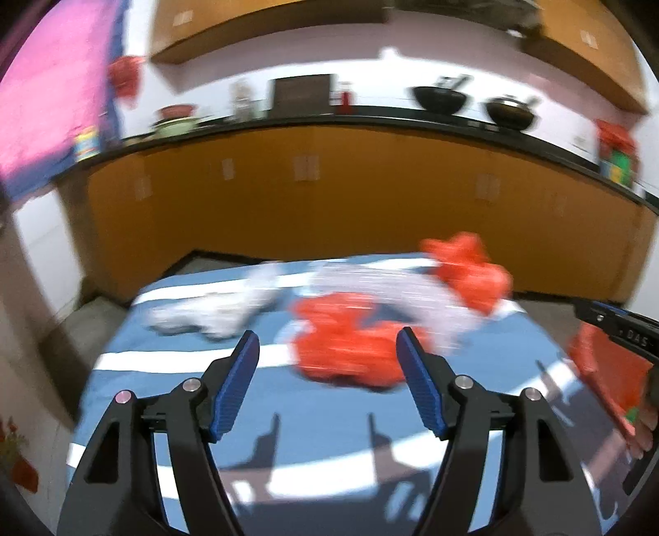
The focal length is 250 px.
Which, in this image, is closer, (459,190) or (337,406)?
(337,406)

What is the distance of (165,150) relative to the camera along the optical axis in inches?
40.43

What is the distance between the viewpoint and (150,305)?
0.986 feet

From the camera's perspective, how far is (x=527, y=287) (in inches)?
40.16

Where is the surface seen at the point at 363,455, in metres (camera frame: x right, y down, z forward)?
(0.026, 0.144, 0.155)

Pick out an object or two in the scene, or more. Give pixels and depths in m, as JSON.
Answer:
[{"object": "red plastic bag", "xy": [346, 351], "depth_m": 0.202}]

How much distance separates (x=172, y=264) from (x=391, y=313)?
4.583 ft

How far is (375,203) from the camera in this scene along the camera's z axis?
1032mm

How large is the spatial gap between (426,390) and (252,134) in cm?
118.4

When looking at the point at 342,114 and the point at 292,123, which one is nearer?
the point at 292,123

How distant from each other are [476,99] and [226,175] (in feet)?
4.894

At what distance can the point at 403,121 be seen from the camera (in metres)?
0.828

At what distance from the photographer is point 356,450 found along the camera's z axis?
160 mm

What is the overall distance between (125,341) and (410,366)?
33.1 centimetres

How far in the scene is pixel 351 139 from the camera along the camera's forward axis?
92.2 centimetres

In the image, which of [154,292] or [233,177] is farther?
[233,177]

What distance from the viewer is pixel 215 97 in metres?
1.428

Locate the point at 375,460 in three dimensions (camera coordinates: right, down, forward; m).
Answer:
(0.035, 0.146, 0.150)
